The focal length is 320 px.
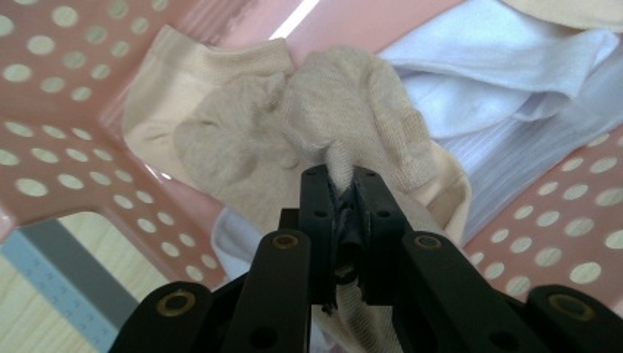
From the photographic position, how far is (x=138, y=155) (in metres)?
0.171

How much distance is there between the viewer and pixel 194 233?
166mm

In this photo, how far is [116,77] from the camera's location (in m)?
0.167

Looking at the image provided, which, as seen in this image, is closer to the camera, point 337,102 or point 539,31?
point 337,102

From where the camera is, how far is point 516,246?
0.133 meters

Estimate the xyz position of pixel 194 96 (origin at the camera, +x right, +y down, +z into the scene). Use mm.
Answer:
(-62, -43, 169)

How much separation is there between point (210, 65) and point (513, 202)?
0.550 feet

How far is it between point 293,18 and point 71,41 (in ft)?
0.337

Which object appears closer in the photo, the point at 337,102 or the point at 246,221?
the point at 337,102

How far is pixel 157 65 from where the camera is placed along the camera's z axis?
16.7 cm

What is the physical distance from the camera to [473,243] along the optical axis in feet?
0.519

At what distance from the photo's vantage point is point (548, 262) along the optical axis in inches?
4.48

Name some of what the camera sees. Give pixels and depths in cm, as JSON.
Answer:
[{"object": "beige sock", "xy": [353, 111], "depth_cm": 11.4}, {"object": "white sock", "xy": [501, 81], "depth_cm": 13.1}]

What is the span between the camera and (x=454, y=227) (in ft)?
0.397

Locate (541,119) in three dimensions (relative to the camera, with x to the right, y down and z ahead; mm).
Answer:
(110, -27, 152)

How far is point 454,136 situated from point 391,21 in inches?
2.76

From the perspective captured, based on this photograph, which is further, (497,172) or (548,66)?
(497,172)
